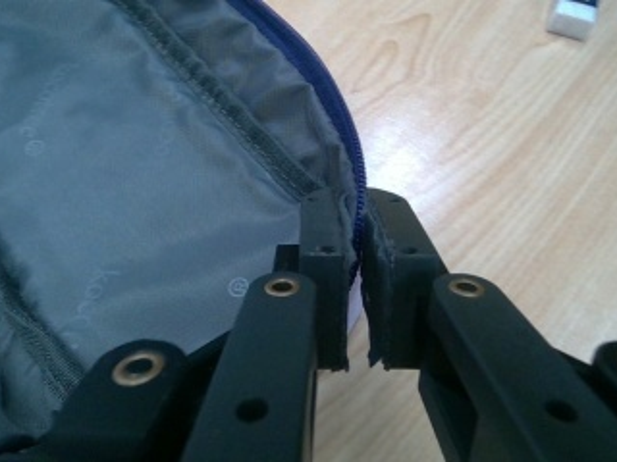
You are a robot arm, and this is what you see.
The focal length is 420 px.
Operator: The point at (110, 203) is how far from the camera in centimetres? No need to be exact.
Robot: The point at (110, 203) is at a depth of 15 centimeters.
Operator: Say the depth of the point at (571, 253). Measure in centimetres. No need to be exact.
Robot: The z-distance from the camera to the point at (571, 253) is 15 centimeters.
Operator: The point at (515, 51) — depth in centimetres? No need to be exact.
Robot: From the lens, the point at (515, 51) is about 19 centimeters away.
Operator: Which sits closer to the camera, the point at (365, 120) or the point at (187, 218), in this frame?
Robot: Comparing the point at (365, 120) with the point at (187, 218), the nearer to the camera is the point at (187, 218).
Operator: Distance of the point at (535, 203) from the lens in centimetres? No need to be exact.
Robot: The point at (535, 203) has a depth from the camera of 15 centimeters.
